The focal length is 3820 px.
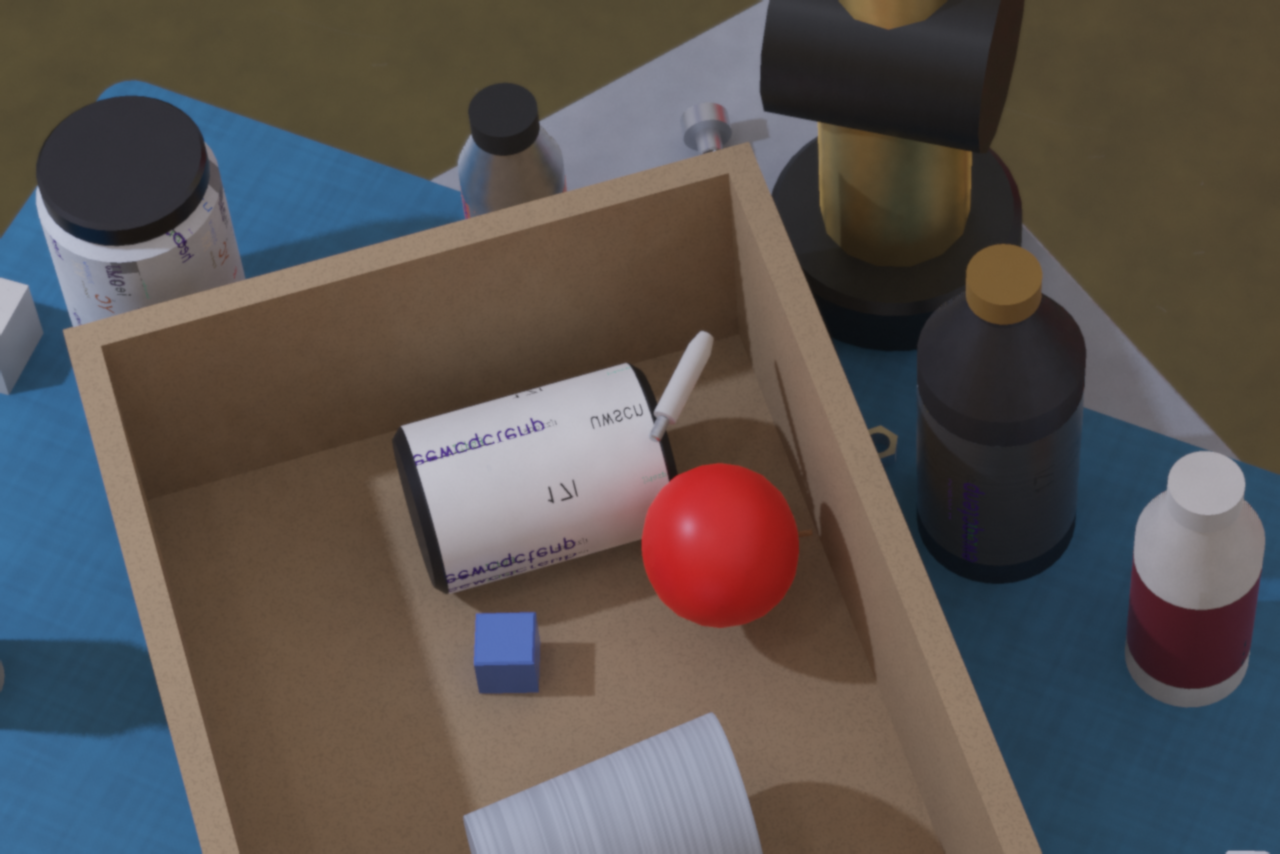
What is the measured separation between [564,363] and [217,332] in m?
0.170

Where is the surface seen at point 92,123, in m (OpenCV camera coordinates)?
(-0.234, -0.130, 1.631)

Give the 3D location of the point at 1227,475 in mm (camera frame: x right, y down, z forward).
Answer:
(231, 19, 1502)

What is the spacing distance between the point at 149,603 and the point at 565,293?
0.249 m

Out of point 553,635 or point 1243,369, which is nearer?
point 553,635

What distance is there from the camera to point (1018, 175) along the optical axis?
2783 millimetres

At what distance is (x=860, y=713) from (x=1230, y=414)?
1111 millimetres

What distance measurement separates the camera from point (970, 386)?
153.0 cm

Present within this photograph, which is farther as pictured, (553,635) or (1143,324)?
(1143,324)

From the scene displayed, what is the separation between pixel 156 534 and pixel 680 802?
0.304 m

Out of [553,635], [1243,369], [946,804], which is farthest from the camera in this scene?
[1243,369]

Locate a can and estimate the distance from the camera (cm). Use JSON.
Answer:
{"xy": [533, 477], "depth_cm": 159.2}

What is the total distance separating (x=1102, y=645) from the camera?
1.613 metres

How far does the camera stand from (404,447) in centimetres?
160.1

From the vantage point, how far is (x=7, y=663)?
1.640m

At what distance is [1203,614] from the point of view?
5.028 ft

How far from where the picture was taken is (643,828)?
4.895ft

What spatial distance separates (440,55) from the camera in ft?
9.448
